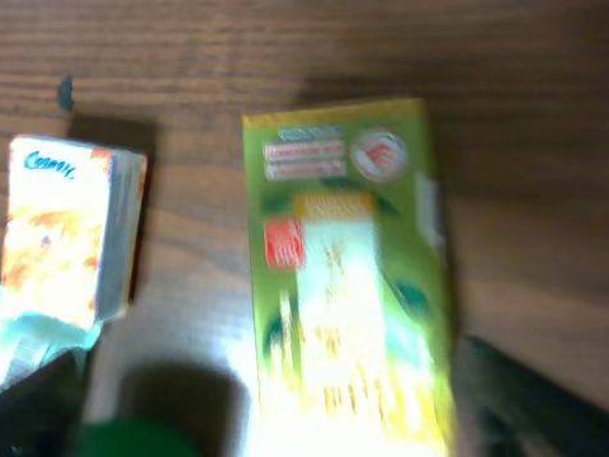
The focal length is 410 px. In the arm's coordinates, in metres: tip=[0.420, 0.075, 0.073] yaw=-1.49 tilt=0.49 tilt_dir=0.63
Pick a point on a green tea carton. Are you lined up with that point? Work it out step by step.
Green tea carton: at (347, 239)
Spot straight below the gripper: (293, 334)
Offset right in the picture ≈ 0.016 m
Offset up in the picture ≈ 0.031 m
Picture right, in the arm's axes = (cos(yaw), sin(yaw)) = (cos(-1.49), sin(-1.49)) = (0.081, -0.997)
Picture up, in the arm's axes = (-sin(yaw), cos(yaw)) = (0.997, 0.081)
Move = offset right · picture right + offset up · picture up = 0.016 · (0.081, -0.997) + 0.031 · (0.997, 0.081) = (0.032, -0.013) m
New position = tip + move = (0.420, 0.075) + (0.032, -0.013) = (0.452, 0.062) m
Length of the move = √(0.032² + (-0.013)²) = 0.035 m
Lined up (within 0.02 m)? 0.035 ≥ 0.02, so no
